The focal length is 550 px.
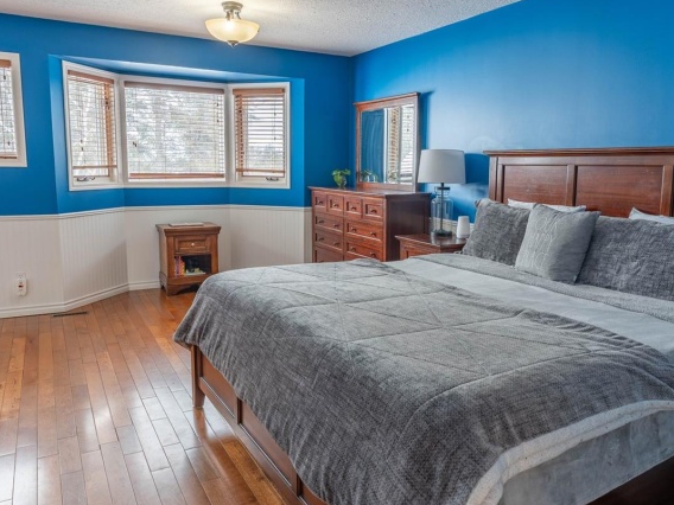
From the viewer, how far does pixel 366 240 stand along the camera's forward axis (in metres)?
4.87

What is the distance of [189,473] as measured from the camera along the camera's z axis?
8.01ft

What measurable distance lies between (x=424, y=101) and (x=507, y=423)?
12.5ft

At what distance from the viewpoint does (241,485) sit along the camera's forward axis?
7.71 ft

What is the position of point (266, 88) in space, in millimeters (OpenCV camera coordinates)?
(-766, -1804, 6029)

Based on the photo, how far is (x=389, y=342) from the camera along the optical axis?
1.85m

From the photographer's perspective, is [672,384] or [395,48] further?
[395,48]

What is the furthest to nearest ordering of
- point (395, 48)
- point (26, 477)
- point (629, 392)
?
1. point (395, 48)
2. point (26, 477)
3. point (629, 392)

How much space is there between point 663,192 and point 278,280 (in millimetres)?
2120

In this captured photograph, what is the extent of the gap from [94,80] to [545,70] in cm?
414

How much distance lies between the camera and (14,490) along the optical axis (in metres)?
2.34

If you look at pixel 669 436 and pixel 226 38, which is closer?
pixel 669 436

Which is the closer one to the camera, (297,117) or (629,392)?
(629,392)

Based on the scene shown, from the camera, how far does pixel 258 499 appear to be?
2.25 m

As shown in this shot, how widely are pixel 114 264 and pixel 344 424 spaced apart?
464cm

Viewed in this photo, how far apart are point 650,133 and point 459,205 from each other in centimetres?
170

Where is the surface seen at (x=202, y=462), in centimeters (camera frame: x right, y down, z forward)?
(-60, 95, 252)

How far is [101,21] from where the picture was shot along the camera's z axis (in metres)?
4.74

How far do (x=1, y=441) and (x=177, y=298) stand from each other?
9.27ft

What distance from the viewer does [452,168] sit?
13.4 ft

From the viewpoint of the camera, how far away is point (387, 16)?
423 centimetres

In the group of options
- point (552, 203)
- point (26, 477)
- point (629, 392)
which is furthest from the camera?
point (552, 203)

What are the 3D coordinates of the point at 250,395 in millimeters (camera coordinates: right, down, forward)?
(-337, 566, 2199)
